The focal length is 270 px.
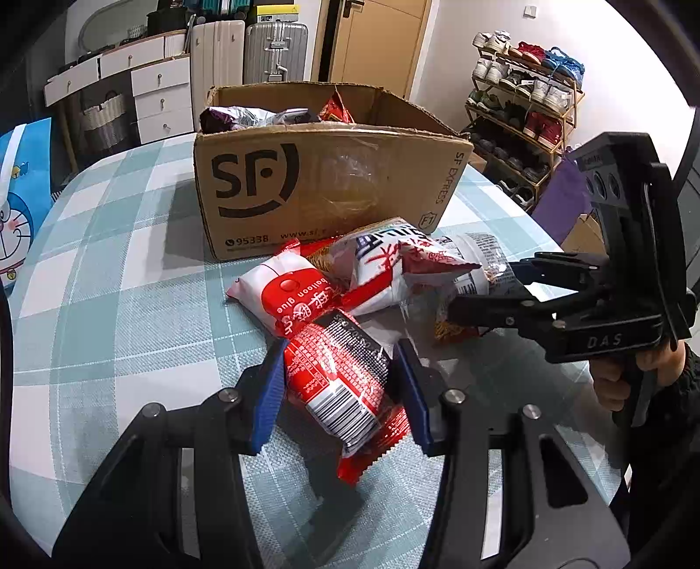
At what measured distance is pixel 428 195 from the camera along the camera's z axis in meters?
0.209

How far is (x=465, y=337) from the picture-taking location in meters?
0.172

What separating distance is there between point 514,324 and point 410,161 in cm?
12.8

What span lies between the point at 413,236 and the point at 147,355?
18.4cm

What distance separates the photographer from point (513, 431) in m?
0.060

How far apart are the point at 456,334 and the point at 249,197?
6.41 inches

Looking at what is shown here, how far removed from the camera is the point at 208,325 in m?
0.160

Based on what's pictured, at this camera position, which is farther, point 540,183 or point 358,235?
point 540,183

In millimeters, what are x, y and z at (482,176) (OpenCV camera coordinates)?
(247, -170, 401)

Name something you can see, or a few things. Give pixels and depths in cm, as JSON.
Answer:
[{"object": "table", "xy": [109, 285], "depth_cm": 16.1}, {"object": "red snack packet", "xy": [345, 385], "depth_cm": 10.3}, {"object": "shoe rack", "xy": [520, 109], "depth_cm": 109.5}, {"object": "open SF Express cardboard box", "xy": [306, 184], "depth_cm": 16.7}, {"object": "purple bag", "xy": [236, 116], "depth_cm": 13.4}]

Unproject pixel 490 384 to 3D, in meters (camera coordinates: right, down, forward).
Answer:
(0.105, 0.078, 0.157)

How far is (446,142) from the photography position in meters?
0.171

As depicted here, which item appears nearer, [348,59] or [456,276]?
[456,276]

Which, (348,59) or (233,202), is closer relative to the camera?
(233,202)

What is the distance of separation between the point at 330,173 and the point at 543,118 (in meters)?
1.519

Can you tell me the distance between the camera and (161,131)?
115.5 centimetres

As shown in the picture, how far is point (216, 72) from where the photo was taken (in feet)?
3.410

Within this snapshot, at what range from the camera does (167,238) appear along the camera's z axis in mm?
206
